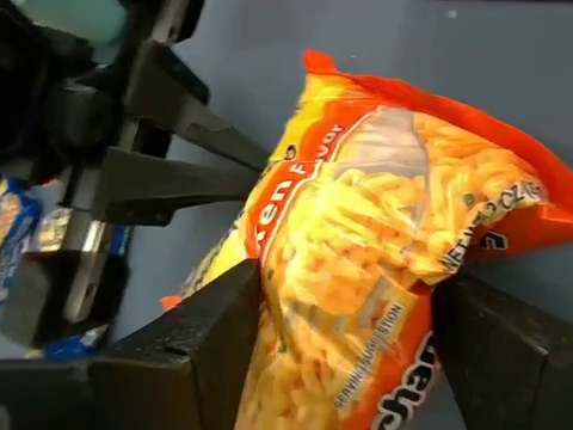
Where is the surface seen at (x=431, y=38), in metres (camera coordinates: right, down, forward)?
(0.056, -0.068, 0.145)

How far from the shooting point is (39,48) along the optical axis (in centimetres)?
14.3

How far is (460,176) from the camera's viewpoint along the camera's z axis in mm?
83

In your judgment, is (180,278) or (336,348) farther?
(180,278)

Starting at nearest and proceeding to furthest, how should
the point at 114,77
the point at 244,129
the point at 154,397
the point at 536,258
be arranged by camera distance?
the point at 154,397
the point at 536,258
the point at 114,77
the point at 244,129

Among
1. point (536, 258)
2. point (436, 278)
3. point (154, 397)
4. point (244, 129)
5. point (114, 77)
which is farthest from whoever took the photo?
point (244, 129)

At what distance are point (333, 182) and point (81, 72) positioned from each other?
114 mm

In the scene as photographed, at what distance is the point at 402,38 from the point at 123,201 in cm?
13.5

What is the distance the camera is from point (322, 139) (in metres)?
0.110

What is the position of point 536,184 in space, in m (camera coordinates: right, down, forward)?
(0.055, -0.007, 0.081)

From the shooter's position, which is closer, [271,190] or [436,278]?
[436,278]

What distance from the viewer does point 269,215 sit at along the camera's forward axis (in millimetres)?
107

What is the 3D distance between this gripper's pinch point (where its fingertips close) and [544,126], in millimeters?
73

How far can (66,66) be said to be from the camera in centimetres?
14.9

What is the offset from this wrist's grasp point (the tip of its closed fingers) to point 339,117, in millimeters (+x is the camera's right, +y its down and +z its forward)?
(-3, -46, 3)

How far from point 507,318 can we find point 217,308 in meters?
0.054

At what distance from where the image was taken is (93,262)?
7.02 inches

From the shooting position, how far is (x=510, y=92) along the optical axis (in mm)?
119

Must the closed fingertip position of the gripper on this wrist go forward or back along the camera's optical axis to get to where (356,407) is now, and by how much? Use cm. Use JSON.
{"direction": "back", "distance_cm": 2.7}

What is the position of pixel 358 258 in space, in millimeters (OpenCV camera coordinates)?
(16, 9, 84)

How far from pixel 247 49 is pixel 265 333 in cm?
19.9

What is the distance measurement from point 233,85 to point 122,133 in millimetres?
92

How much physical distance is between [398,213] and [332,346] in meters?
0.032

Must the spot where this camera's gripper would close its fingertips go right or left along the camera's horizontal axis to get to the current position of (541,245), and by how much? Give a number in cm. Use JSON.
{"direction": "right", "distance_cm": 5.1}

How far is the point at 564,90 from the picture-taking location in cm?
10.8

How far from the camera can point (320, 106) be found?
120 mm
